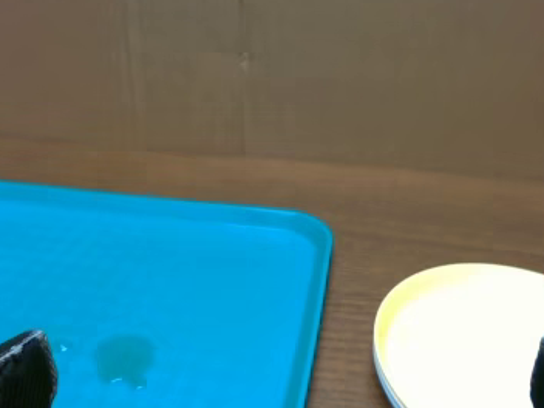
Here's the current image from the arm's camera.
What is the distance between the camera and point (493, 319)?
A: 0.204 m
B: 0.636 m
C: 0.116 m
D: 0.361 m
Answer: D: 0.361 m
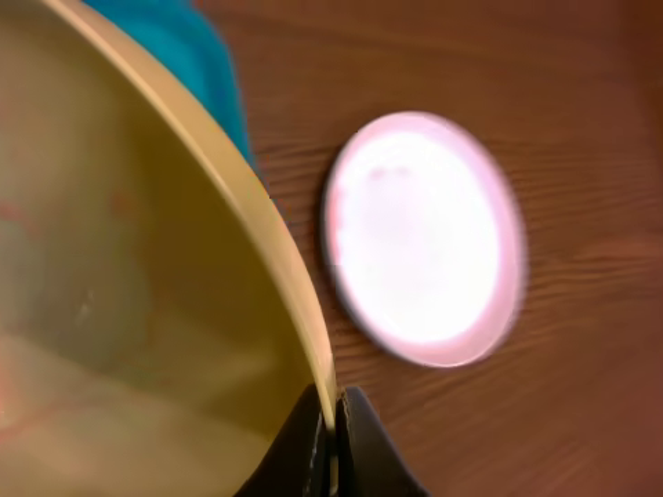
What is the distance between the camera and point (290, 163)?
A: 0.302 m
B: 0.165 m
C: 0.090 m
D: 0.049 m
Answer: A: 0.302 m
